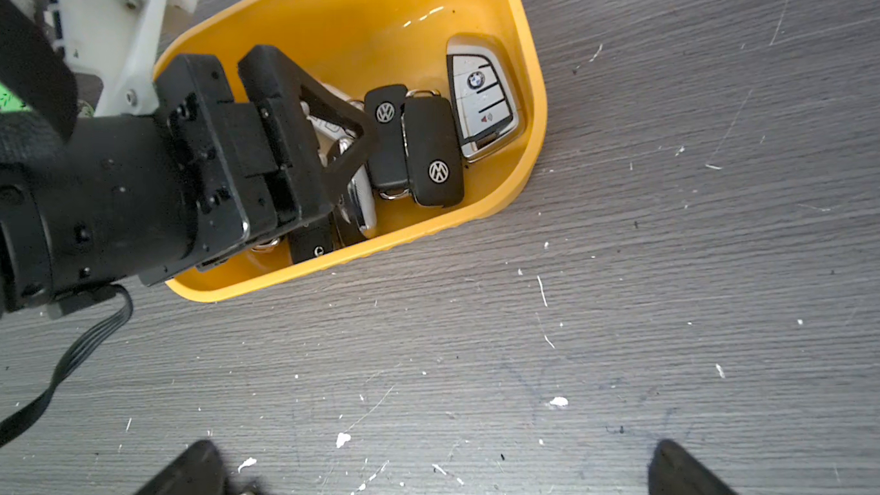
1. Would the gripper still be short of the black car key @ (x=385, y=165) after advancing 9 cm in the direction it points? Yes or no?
yes
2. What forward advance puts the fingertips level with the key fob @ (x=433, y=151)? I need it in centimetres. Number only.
17.9
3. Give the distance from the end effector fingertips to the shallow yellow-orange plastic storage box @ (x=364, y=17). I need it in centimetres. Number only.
26.4
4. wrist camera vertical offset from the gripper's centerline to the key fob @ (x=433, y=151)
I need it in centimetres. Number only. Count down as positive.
-0.4
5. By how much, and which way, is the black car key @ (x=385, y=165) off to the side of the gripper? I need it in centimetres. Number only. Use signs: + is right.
-3.9
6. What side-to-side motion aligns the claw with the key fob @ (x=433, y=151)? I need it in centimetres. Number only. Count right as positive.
-1.0
